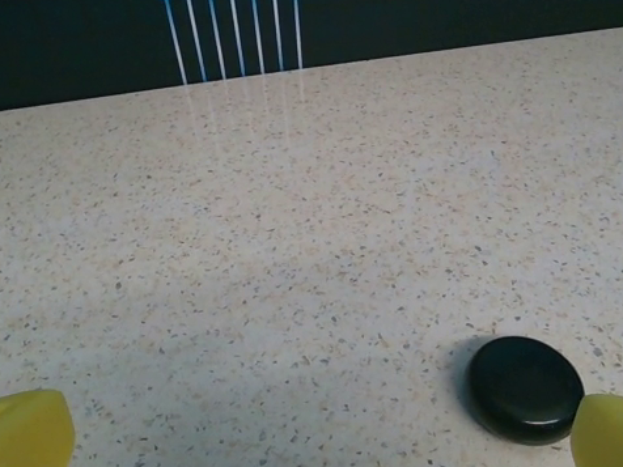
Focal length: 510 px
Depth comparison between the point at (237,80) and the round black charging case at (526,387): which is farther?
the point at (237,80)

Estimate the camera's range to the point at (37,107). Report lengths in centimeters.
roughly 46.0 centimeters

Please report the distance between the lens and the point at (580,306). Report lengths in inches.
roughly 10.5 inches

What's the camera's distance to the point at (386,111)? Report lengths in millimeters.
roughly 423 millimeters

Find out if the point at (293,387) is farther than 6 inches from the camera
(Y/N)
Y

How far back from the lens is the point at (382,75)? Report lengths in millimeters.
roughly 471 millimeters

